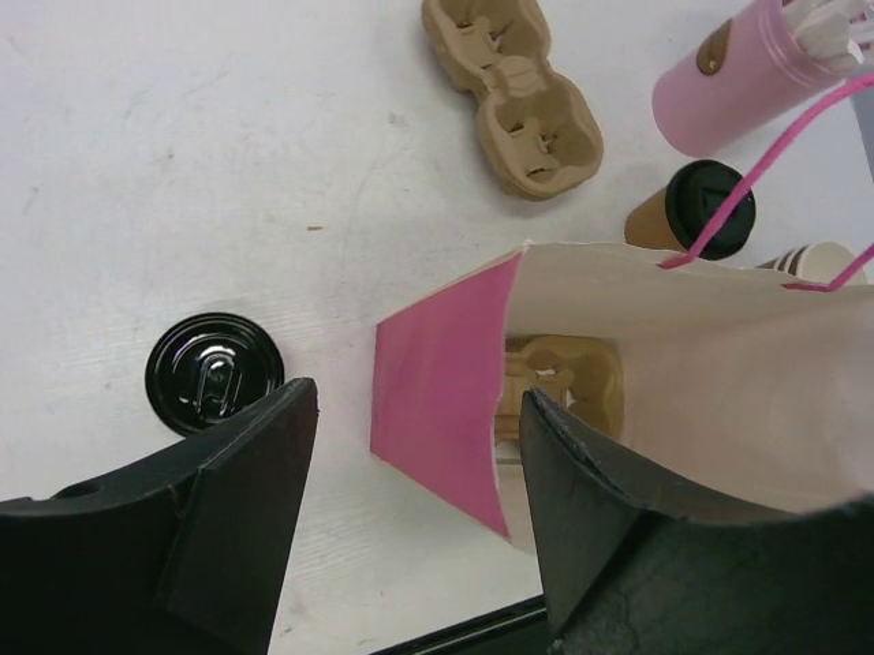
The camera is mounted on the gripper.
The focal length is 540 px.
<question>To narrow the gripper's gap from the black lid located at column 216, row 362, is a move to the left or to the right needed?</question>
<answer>Left</answer>
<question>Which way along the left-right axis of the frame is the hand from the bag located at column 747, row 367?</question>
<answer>Left</answer>
